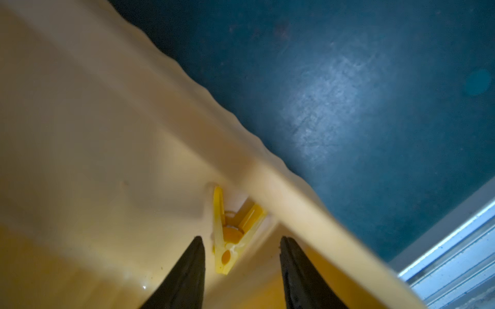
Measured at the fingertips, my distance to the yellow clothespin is 15 millimeters.
